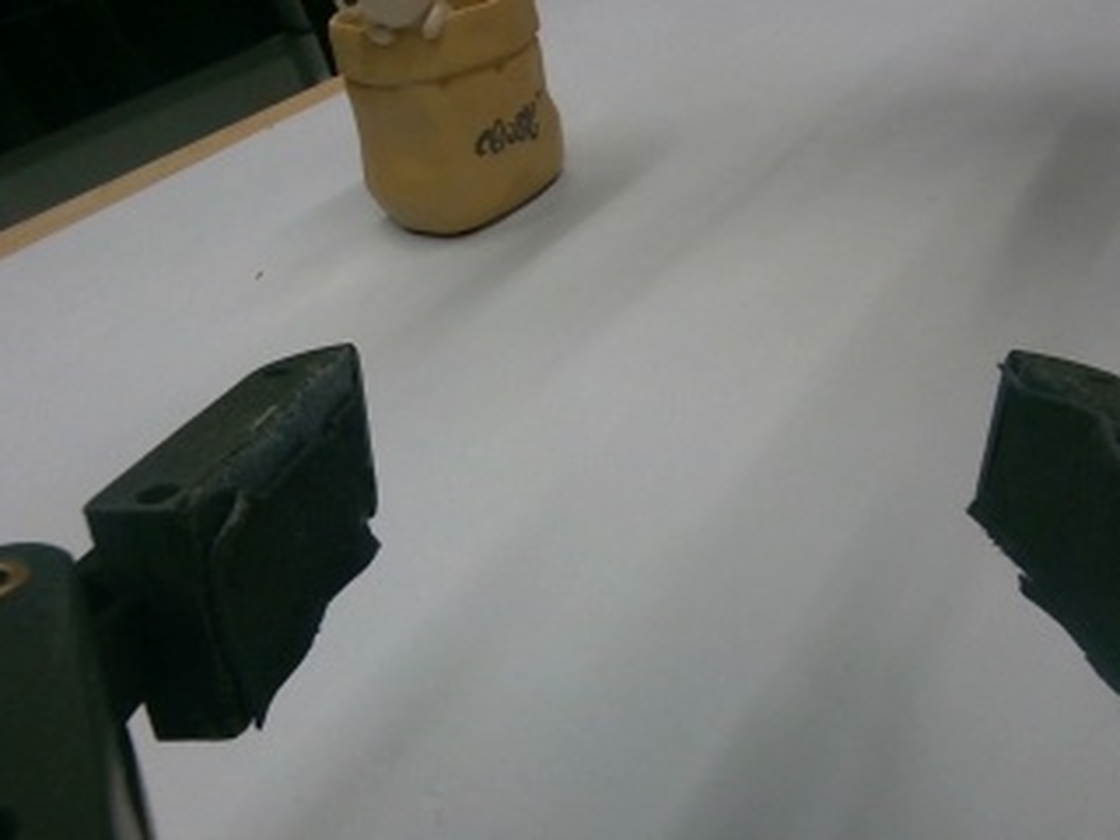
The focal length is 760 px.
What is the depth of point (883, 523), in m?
0.18
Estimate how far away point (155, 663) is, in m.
0.07
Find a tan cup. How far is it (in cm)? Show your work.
Pixel: (449, 96)
Edge pixels: (358, 131), (546, 92)
Size in pixels = √((546 − 358)² + (131 − 92)²) = 192 px
Real size ≈ 7.4 cm
Distance from the camera = focal length × real size ÷ size in pixels = 760 × 7.4 ÷ 192 = 29.3 cm
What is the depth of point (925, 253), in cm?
25.3
